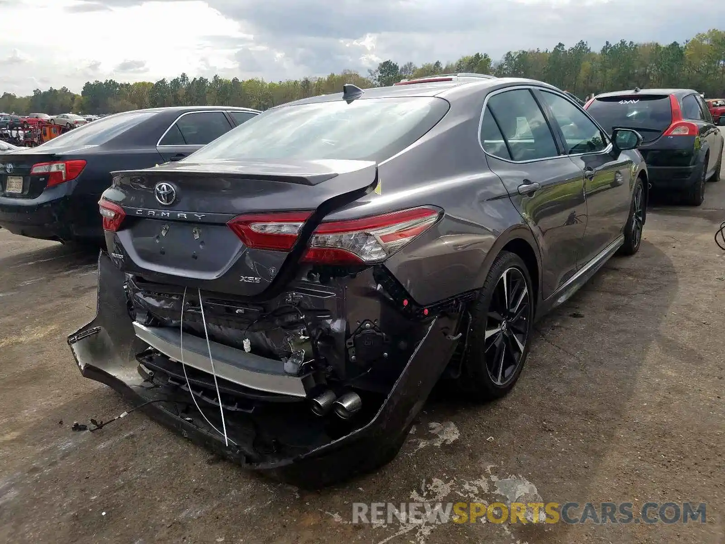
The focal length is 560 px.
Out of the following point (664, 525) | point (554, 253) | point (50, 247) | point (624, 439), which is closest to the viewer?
point (664, 525)

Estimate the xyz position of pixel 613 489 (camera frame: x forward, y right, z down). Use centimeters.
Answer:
(227, 102, 89)

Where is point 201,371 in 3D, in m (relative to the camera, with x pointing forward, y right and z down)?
(2.54, -0.73, 0.46)

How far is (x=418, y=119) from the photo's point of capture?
2701mm

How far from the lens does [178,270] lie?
7.73ft

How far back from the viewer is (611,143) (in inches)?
182

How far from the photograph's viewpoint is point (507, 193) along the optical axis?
2.87m

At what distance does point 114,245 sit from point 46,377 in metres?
1.45

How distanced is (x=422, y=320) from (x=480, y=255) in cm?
50

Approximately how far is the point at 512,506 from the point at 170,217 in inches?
71.8

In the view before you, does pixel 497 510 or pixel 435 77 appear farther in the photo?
pixel 435 77

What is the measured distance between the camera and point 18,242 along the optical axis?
7613 mm

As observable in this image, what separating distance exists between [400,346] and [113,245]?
1496mm

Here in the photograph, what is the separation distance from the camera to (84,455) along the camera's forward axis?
2689 mm

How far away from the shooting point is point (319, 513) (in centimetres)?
223

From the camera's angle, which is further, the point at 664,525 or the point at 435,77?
the point at 435,77

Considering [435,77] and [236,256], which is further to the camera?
[435,77]

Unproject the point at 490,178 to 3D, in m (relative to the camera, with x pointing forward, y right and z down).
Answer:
(2.78, 0.64, -0.47)

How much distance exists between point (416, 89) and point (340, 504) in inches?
87.4

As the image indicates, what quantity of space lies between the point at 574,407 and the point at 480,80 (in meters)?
1.93

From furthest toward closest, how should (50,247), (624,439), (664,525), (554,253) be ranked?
(50,247) > (554,253) > (624,439) > (664,525)

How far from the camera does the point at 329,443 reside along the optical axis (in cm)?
212

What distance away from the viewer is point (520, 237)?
2.91 metres
